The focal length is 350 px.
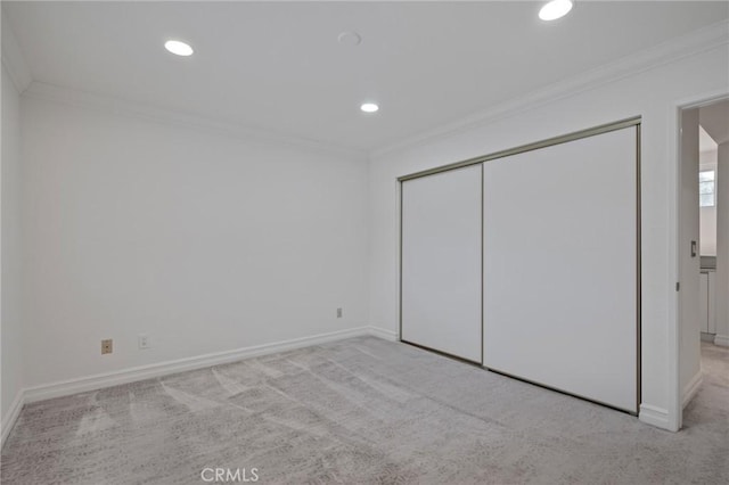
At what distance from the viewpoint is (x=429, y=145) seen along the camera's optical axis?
13.2ft

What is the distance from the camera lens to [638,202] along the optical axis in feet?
8.00

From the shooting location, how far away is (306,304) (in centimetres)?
423

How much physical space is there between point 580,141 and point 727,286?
10.6 ft

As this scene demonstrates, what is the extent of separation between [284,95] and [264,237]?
1.57 metres

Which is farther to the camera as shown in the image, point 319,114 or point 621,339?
point 319,114

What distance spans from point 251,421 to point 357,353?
1.69 meters

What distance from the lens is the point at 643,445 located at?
2.09 meters

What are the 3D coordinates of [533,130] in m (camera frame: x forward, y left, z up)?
(3.04, -1.46, 0.97)

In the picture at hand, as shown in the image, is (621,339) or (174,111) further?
(174,111)

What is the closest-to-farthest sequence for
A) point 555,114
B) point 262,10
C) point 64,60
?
point 262,10 → point 64,60 → point 555,114

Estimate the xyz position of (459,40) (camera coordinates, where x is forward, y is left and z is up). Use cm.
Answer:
(220, -59, 126)

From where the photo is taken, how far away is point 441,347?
3910 millimetres

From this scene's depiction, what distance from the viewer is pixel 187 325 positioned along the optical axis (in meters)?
3.41

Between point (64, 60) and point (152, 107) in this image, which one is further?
point (152, 107)

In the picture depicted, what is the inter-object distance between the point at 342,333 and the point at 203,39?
344cm

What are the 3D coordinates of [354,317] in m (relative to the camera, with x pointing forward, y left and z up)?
(4.70, 0.13, -0.99)

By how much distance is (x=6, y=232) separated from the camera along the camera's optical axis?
2.30 meters

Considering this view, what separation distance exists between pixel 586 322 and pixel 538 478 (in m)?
1.36

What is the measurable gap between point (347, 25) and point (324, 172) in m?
2.43

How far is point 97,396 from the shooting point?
2.79 meters

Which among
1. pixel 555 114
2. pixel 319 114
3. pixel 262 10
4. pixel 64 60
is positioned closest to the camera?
pixel 262 10

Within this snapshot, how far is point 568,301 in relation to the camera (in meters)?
2.81
